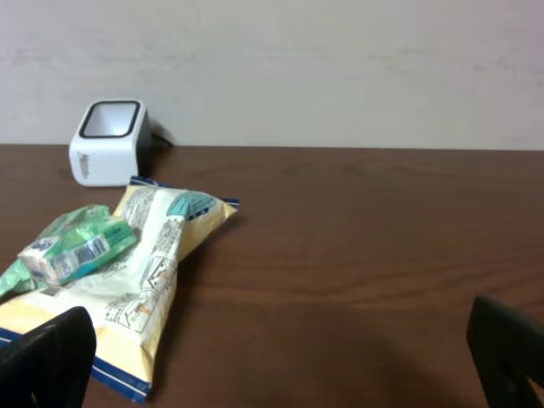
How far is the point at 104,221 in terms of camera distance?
31.4 cm

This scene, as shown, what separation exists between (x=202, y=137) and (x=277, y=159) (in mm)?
137

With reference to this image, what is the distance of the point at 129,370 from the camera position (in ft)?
0.792

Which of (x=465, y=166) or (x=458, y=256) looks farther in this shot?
(x=465, y=166)

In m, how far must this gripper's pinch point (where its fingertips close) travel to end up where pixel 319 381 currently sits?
0.187

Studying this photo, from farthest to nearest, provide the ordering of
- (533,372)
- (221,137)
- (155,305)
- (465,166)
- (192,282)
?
(221,137)
(465,166)
(192,282)
(155,305)
(533,372)

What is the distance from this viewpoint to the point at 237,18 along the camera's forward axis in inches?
20.14

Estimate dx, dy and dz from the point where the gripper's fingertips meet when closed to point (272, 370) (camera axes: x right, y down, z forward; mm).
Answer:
(0, 85, 170)

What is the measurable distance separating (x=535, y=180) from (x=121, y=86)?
0.617 metres

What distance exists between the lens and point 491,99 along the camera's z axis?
54.6 cm

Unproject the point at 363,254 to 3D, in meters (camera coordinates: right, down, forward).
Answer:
(0.092, 0.051, 0.370)

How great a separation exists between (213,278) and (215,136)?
1.042 ft

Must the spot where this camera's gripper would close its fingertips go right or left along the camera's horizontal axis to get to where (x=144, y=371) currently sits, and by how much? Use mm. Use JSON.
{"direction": "left", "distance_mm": 83}

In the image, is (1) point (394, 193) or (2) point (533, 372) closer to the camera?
(2) point (533, 372)

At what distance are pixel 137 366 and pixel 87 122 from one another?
0.378 meters

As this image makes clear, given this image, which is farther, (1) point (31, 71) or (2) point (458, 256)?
(1) point (31, 71)

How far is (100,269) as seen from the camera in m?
0.303

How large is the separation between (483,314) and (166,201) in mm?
305

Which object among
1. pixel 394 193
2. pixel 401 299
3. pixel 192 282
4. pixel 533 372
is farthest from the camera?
pixel 394 193

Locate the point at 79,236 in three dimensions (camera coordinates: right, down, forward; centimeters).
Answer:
(-15.5, 2.6, 29.6)

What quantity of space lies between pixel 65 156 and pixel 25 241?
227 millimetres

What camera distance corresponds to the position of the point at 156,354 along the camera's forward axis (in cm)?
27.7

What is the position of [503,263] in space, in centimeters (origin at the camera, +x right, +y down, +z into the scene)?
(22.6, 5.8, 35.5)

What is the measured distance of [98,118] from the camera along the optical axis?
511 millimetres

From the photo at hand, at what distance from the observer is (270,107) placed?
1.882 ft

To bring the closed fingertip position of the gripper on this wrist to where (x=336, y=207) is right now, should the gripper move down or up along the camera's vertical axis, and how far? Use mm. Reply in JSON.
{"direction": "up", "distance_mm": 30}

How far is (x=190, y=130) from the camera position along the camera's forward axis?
0.603 meters
